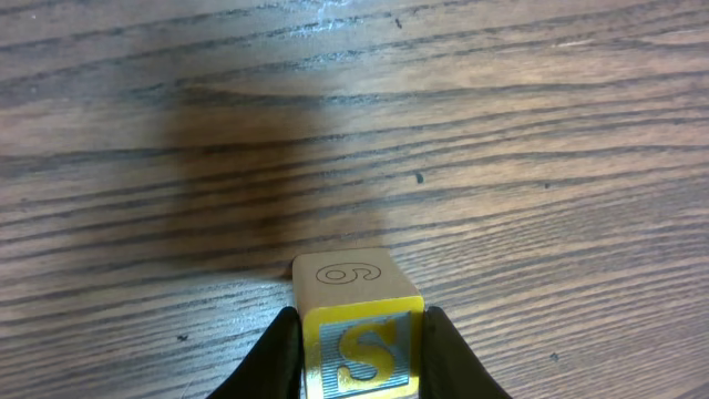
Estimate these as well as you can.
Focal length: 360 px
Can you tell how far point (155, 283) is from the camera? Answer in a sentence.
From the lens, point (155, 283) is about 0.101 m away.
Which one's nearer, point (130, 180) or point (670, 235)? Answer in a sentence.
Comparing point (130, 180) and point (670, 235), the smaller distance from the camera belongs to point (130, 180).
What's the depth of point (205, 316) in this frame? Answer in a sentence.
Along the camera's viewing axis, point (205, 316) is 0.107 m out.
